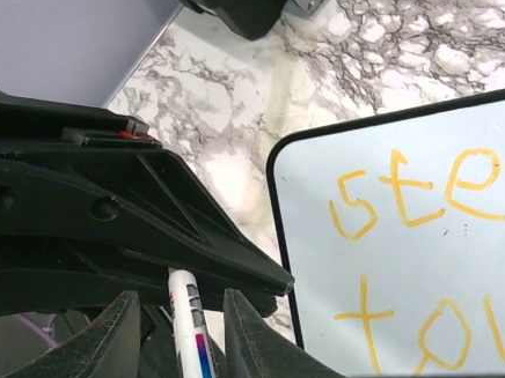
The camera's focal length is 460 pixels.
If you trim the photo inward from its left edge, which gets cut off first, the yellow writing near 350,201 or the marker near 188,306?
The marker.
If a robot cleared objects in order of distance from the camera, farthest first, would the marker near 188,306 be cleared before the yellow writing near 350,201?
No.
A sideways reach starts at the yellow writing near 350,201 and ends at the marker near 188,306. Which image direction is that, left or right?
Left.
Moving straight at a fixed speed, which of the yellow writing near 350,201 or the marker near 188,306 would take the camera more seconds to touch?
The yellow writing.
